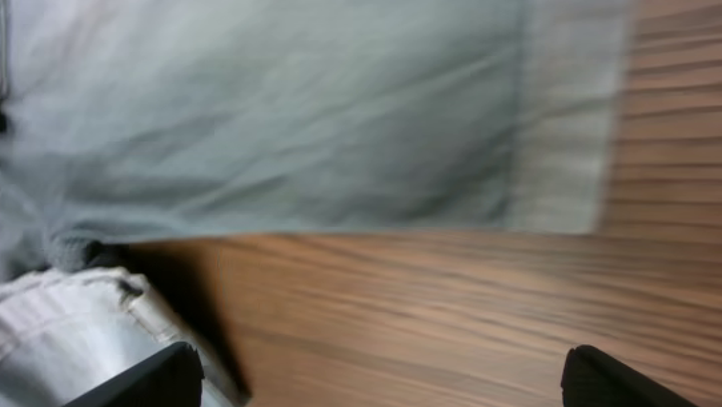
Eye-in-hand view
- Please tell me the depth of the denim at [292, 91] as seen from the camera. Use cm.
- I'd say 21.1 centimetres.
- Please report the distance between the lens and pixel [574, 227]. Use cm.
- Maybe 18.4 centimetres.
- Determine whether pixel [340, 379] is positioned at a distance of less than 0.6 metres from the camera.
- yes
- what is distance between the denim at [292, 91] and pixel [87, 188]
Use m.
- Just about 0.174 metres.
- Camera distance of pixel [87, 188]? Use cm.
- I'd say 29.2 centimetres.
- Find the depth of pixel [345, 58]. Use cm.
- Estimated at 19.6 centimetres.
